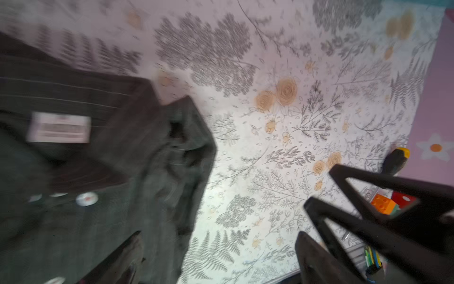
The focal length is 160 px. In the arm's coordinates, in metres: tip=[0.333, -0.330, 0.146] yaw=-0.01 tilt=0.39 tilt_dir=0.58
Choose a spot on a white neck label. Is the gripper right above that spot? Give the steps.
White neck label: pixel (59, 127)
Where the gripper would land: (188, 165)
Error right in the image: about -0.107 m
Error up in the image: about 0.056 m
Image right, in the arm's axes = (cos(yaw), sin(yaw)) = (cos(-0.01), sin(-0.01)) = (1.000, -0.010)
Image up, in the arm's axes = (-sin(yaw), cos(yaw)) = (0.010, 1.000)
Move = error right * image right + error up * image up = -0.107 * (1.000, -0.010) + 0.056 * (0.010, 1.000) = (-0.106, 0.057) m
Goal = tip + move = (0.333, -0.330) + (-0.106, 0.057) = (0.227, -0.273) m
Distance to move = sqrt((-0.106)^2 + 0.057^2) = 0.120 m
Lined up (within 0.02 m)? 0.120 >= 0.02, so no
